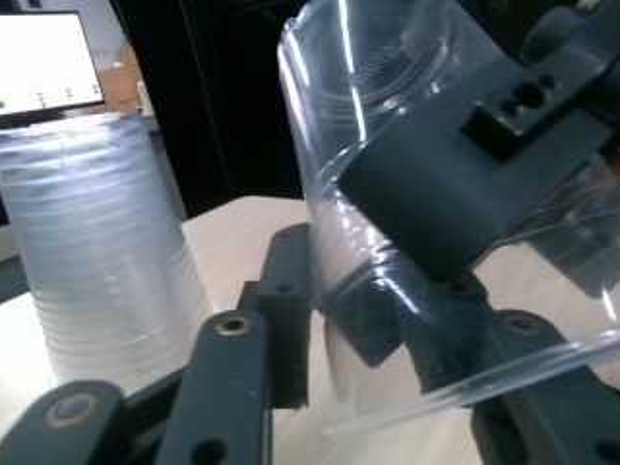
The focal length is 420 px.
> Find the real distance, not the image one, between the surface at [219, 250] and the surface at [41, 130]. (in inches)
roughly 14.9 inches
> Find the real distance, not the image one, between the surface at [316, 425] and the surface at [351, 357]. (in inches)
roughly 7.1 inches
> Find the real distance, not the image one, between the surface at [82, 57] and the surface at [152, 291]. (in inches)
roughly 70.4 inches
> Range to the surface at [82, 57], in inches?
Maybe 62.6 inches.
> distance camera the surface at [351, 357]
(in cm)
Maybe 8.3 centimeters.
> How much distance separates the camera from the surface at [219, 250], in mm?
It's about 503 millimeters away.
